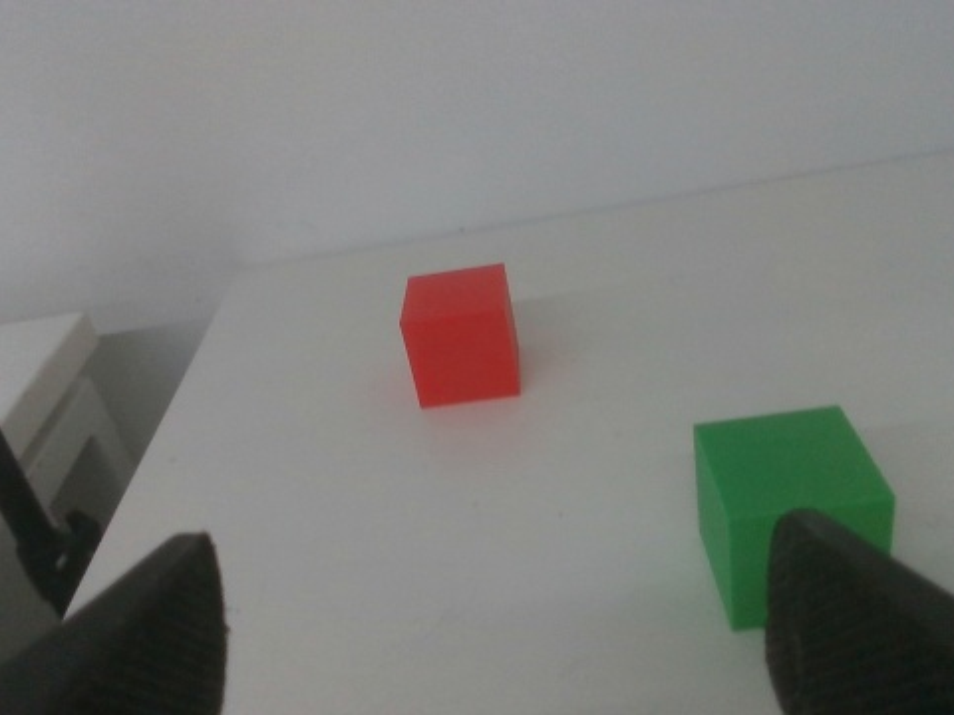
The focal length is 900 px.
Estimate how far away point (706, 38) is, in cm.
56.6
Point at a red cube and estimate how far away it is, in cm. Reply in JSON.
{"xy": [456, 316], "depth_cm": 41.1}
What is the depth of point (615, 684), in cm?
29.1
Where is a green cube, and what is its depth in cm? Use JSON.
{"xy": [782, 463], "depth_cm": 29.0}
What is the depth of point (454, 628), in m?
0.324
